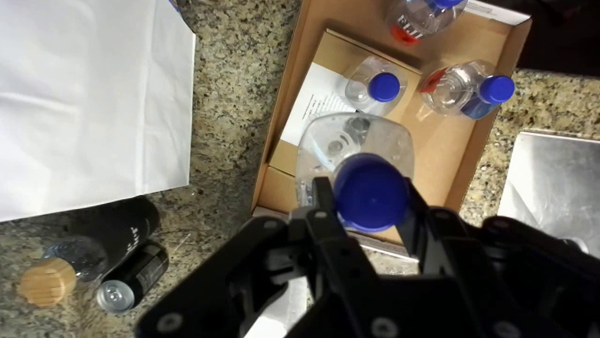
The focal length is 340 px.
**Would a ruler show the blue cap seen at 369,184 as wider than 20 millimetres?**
Yes

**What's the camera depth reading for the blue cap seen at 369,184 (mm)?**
148 millimetres

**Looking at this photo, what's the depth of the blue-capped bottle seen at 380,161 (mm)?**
156 millimetres

